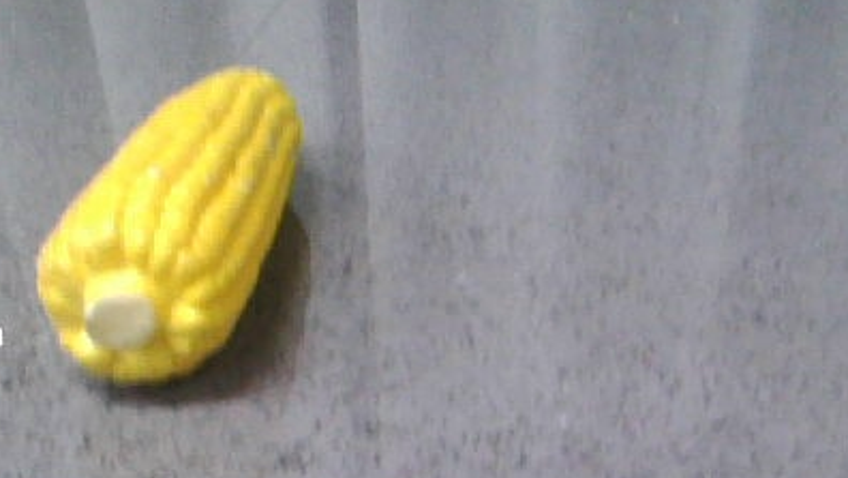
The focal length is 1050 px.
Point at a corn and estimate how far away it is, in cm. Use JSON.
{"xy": [176, 228], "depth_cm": 24.9}
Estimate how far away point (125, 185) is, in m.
0.261
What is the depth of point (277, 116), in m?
0.339
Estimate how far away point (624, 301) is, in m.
0.311
